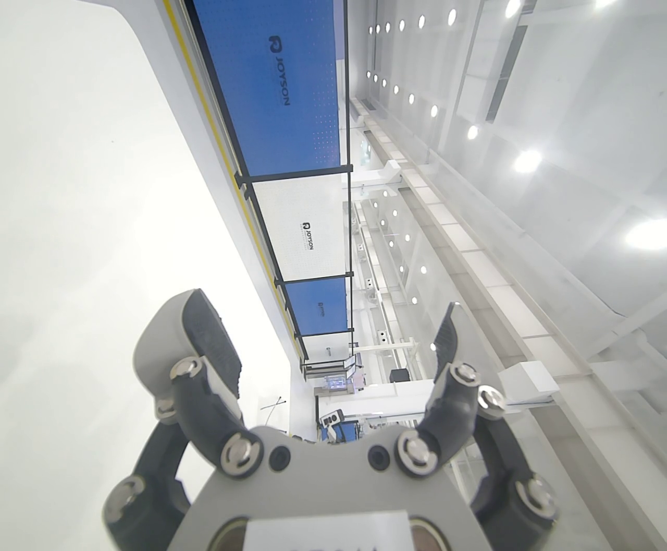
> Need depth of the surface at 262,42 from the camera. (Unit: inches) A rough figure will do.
about 35 inches
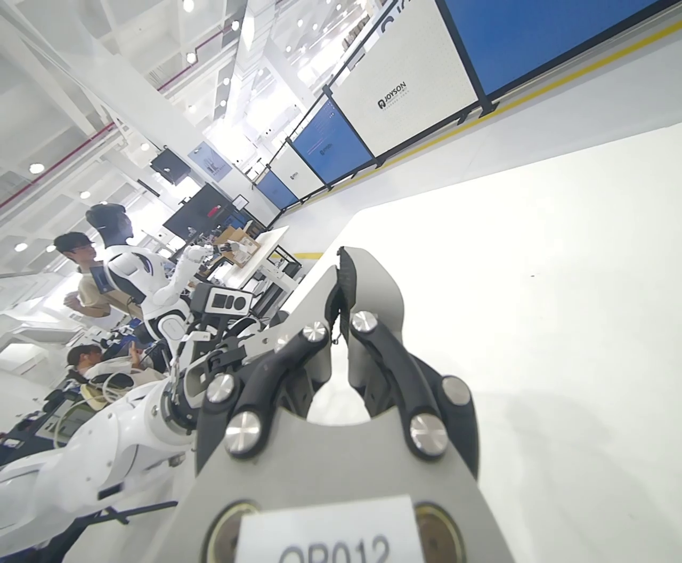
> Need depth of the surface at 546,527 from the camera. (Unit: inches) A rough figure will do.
about 6 inches
